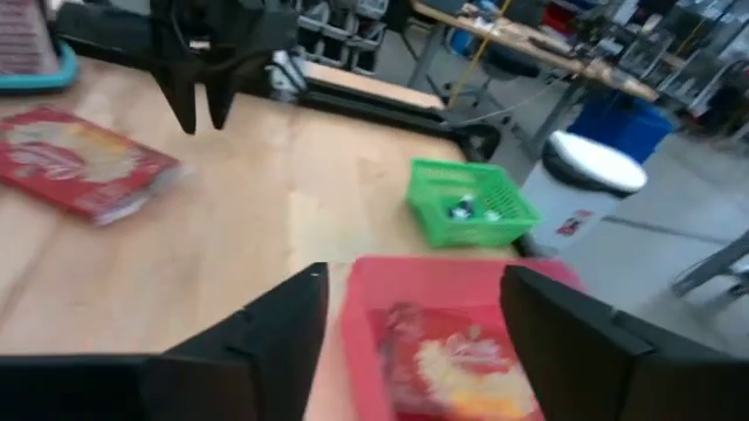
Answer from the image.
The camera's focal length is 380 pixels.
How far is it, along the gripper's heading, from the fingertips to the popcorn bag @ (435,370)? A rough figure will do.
13 centimetres more.
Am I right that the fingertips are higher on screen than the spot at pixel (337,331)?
Yes.
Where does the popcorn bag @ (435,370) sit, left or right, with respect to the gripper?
right
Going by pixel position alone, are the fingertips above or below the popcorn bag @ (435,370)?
In the camera image, the fingertips are above the popcorn bag @ (435,370).
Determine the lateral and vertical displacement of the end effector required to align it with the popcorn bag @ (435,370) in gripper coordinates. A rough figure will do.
Shift 3 centimetres right and 16 centimetres down.
